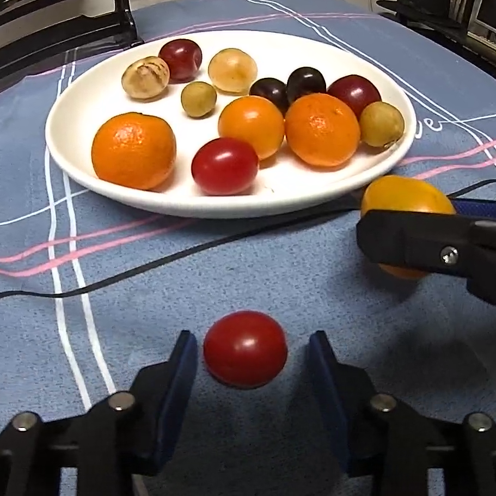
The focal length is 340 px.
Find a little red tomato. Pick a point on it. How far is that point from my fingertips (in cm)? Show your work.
Where the fingertips would meet: at (250, 340), depth ≈ 13.1 cm
Little red tomato: at (244, 349), depth ≈ 10.8 cm
Ahead = object depth - fingertip depth = 10.8 - 13.1 = -2.3 cm
Right of the fingertips ≈ -0.2 cm
Down from the fingertips ≈ -0.3 cm
Distance = √(ahead² + right² + down²) = √((-2.3)² + (-0.2)² + (-0.3)²) = 2.3 cm
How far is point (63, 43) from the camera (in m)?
0.30
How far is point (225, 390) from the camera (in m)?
0.12
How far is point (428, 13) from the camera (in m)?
0.81
